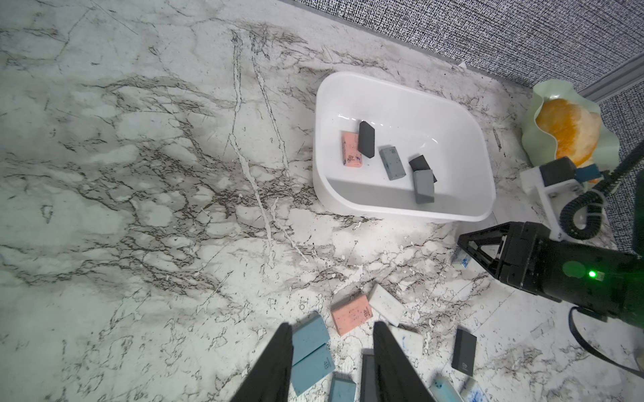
Operator: Distance the end effector must still advance to come level with the grey eraser at column 394, row 168? No need to be exact. Answer in a sentence.
Robot: Along the tool axis, the grey eraser at column 394, row 168 sits beyond the tool tip by 24 centimetres.
Operator: to point at the dark eraser at column 367, row 133 how must the gripper move in left right and up down
No need to be exact. Answer in a sentence.
Robot: The sideways and vertical offset from the gripper's axis to the dark eraser at column 367, row 133 is 5 centimetres right and 3 centimetres up.
Operator: Give me the side offset to the grey eraser at column 394, row 168, measured from the fingertips. No need to be exact. Answer in a sentence.
Robot: With respect to the gripper tips, the lateral displacement of the grey eraser at column 394, row 168 is 9 centimetres right.
Operator: Gripper-to-black eraser at column 466, row 339 alignment offset, please. No need to be exact. Answer in a sentence.
Robot: The in-plane displacement between the gripper axis and the black eraser at column 466, row 339 amounts to 17 centimetres right and 18 centimetres down.
